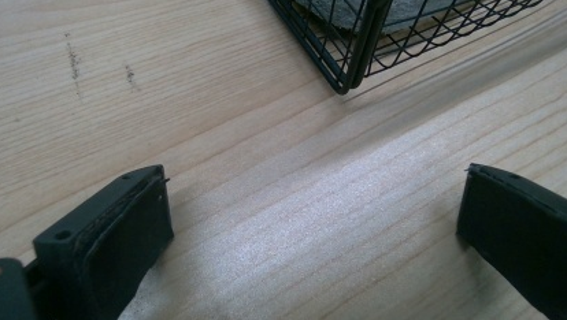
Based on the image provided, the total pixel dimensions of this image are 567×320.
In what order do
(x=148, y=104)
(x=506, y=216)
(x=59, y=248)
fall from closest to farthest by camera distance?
1. (x=59, y=248)
2. (x=506, y=216)
3. (x=148, y=104)

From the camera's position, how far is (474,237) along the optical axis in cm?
8.1

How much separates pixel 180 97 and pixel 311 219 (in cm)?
7.0

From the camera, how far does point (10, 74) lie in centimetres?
12.3

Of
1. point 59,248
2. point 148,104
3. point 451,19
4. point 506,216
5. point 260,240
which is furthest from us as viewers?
point 451,19

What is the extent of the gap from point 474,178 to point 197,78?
0.342ft

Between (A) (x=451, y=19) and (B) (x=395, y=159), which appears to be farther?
(A) (x=451, y=19)

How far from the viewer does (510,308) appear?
0.087 metres

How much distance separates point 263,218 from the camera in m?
0.098

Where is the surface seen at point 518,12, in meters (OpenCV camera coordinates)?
(0.112, -0.070, 0.141)

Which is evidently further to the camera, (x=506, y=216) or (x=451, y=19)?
(x=451, y=19)

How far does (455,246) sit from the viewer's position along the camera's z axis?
0.309ft

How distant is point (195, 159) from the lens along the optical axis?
10.7cm

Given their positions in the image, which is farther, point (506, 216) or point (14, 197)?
point (14, 197)

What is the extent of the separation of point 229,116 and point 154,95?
3.3 cm

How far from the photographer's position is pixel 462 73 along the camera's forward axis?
0.125 meters

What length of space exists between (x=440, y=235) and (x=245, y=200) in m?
0.064

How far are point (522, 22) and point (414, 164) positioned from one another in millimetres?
98

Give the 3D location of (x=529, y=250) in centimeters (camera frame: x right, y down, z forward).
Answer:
(5.5, 2.0, 6.7)

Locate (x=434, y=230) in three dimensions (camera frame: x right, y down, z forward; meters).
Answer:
(0.049, 0.023, 0.096)

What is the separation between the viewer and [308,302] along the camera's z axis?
0.286ft

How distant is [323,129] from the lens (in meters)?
0.113
